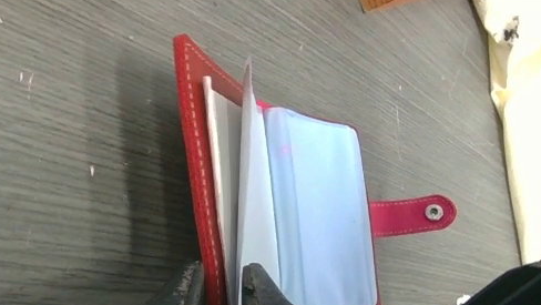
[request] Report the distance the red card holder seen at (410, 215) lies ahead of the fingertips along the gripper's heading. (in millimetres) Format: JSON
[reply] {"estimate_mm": 93}
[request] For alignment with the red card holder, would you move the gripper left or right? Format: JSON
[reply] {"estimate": "right"}
